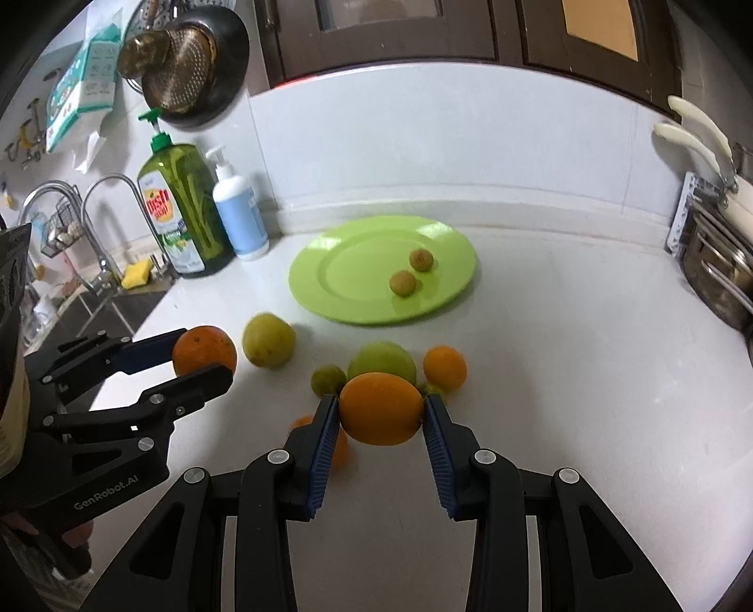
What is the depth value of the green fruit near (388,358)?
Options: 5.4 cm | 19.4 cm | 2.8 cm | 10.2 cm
19.4 cm
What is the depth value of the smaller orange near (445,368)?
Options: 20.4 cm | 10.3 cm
20.4 cm
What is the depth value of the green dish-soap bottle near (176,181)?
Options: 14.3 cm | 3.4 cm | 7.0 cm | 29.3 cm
29.3 cm
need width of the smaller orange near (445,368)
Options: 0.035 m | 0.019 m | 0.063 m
0.035 m
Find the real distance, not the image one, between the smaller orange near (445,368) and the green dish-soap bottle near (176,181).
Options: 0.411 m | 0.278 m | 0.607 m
0.411 m
